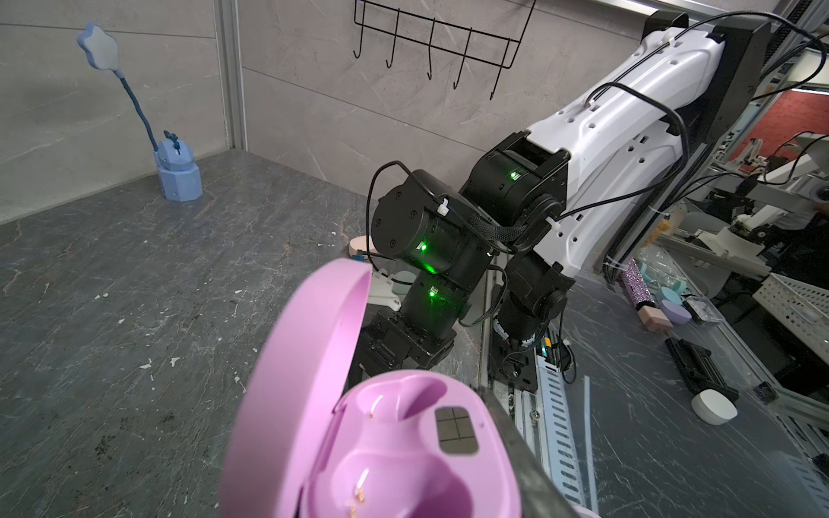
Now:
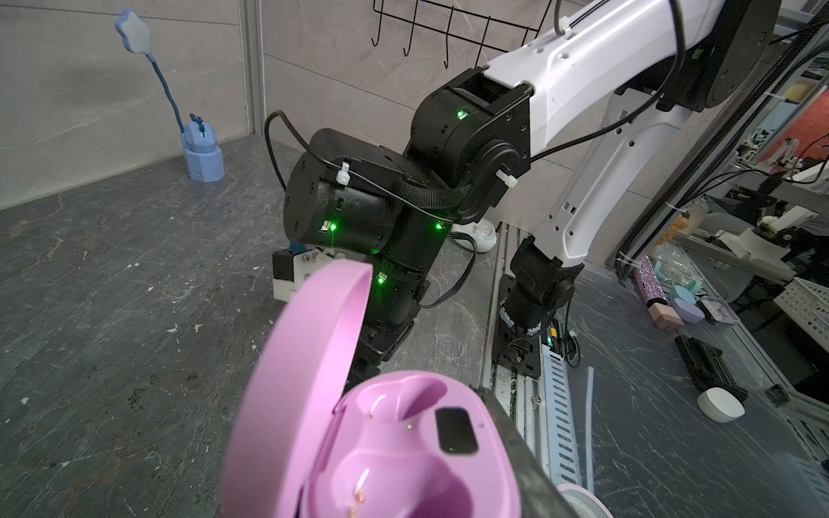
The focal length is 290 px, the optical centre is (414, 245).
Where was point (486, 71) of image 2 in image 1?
moved
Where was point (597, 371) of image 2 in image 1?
[593, 380]
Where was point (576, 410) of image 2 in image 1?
[575, 424]
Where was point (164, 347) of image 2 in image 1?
[136, 386]
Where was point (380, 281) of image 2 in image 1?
moved
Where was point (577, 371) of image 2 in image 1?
[574, 385]
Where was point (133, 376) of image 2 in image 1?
[100, 422]
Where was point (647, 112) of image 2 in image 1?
moved
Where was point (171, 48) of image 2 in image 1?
[142, 63]
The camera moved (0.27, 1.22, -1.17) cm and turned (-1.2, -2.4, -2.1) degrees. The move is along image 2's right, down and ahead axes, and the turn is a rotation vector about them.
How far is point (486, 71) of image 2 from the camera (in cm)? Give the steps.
Match in image 1: it moved, so can't triangulate
Depth ≈ 20.5 cm
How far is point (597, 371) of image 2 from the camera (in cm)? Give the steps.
Match in image 1: (593, 380)
Lens distortion: small, but non-square pixels can throw off triangulation
Depth ≈ 46.2 cm
